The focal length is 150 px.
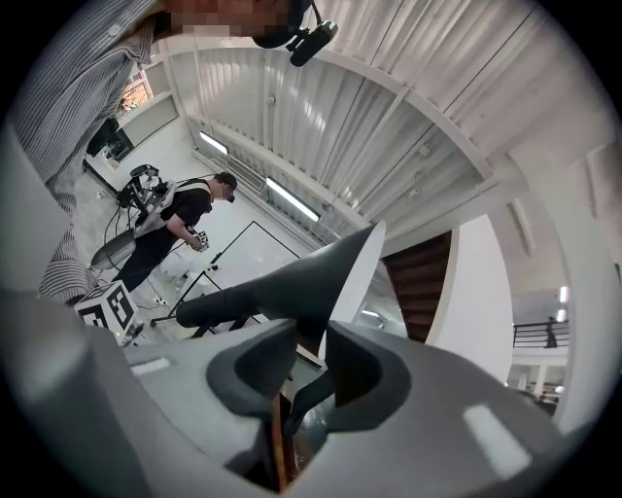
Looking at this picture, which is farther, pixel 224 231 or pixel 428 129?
pixel 224 231

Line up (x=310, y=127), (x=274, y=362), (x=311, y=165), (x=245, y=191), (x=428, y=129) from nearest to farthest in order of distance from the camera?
(x=274, y=362) → (x=428, y=129) → (x=310, y=127) → (x=311, y=165) → (x=245, y=191)

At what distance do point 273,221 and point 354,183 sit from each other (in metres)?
2.249

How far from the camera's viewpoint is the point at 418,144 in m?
1.061

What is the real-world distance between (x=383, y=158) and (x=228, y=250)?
2.105 m

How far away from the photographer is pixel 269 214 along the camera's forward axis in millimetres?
3371

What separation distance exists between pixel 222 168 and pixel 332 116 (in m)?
3.088

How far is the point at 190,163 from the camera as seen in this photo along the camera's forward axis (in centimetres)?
319.8

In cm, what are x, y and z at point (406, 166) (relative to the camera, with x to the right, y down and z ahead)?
(103.7, -88.9, 133.2)

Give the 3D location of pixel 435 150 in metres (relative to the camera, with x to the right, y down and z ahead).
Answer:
(1.187, -0.937, 1.004)

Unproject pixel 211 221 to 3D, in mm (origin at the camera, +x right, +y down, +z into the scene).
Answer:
(-2485, -648, 3165)

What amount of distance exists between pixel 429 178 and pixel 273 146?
2.316 metres

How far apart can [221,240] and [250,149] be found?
7.005ft

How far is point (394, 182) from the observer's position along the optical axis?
157.5cm

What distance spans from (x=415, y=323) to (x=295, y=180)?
10.718ft

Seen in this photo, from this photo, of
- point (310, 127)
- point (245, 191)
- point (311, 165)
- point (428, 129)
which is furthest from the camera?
point (245, 191)

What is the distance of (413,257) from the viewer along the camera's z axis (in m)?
2.062

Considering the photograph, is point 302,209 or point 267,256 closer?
point 267,256

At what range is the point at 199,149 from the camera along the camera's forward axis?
3.173 m

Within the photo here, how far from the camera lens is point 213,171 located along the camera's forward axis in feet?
10.863

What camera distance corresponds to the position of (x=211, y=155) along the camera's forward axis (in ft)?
10.456

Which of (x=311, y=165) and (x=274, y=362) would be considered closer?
(x=274, y=362)

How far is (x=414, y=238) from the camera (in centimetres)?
172.1
